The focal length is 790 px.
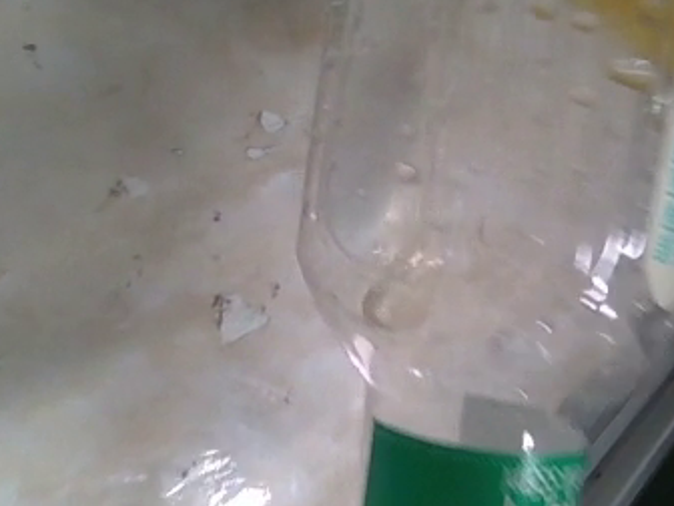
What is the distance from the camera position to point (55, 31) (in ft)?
0.620

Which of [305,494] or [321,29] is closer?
[305,494]

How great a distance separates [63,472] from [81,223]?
0.057 metres

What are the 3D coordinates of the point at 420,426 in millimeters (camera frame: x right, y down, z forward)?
(13, 27, 121)

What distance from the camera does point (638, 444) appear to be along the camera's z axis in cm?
33.3

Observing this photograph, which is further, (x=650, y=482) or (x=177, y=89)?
(x=650, y=482)

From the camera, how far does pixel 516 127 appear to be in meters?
0.113

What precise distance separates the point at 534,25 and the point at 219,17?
129 mm

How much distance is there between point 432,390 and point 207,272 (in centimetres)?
10.0

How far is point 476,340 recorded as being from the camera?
0.116 metres

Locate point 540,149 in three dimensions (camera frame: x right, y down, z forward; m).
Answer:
(0.029, -0.014, 0.112)

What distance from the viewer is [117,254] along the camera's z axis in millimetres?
190

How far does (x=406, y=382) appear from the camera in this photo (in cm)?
12.2

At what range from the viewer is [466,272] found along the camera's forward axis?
116 millimetres

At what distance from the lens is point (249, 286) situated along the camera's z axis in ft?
0.698

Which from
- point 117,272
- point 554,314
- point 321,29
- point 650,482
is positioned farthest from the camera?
point 650,482

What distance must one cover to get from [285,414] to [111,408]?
5.0 cm

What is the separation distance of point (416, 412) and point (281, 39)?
0.144 metres

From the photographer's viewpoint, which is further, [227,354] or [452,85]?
[227,354]

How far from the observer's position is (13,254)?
0.174 meters

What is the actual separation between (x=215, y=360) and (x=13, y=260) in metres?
0.055

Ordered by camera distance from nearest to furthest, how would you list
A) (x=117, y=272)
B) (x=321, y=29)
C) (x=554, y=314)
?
(x=554, y=314) → (x=117, y=272) → (x=321, y=29)

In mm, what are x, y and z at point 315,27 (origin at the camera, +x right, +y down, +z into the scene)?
(-6, -67, 242)
